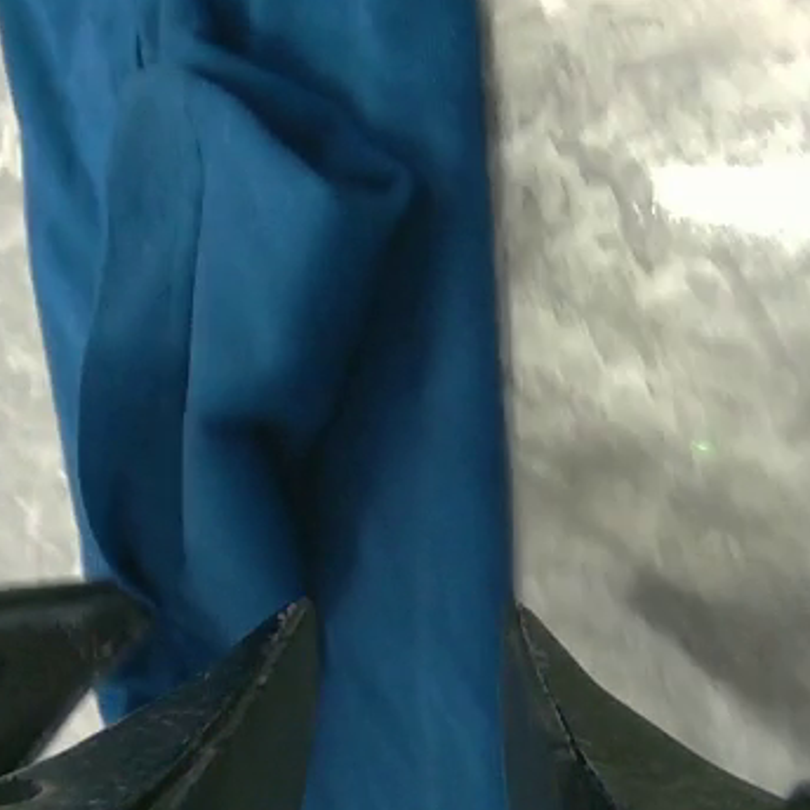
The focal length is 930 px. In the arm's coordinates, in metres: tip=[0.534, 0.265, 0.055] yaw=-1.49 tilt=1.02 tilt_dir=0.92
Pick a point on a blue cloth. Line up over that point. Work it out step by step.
Blue cloth: pixel (260, 210)
Going straight down, the gripper lands at: (544, 583)
Offset right in the image: about -0.035 m
Offset up in the image: about 0.065 m
Image right, in the arm's axes = (cos(yaw), sin(yaw)) = (cos(-1.49), sin(-1.49)) = (0.081, -0.997)
Image up, in the arm's axes = (-sin(yaw), cos(yaw)) = (0.997, 0.081)
Move = offset right * image right + offset up * image up = -0.035 * (0.081, -0.997) + 0.065 * (0.997, 0.081) = (0.062, 0.040) m
Target = tip + move = (0.534, 0.265) + (0.062, 0.040) = (0.596, 0.305) m
Distance to move = sqrt(0.062^2 + 0.040^2) = 0.074 m
Lined up before the move (within 0.02 m)? 0.074 >= 0.02, so no
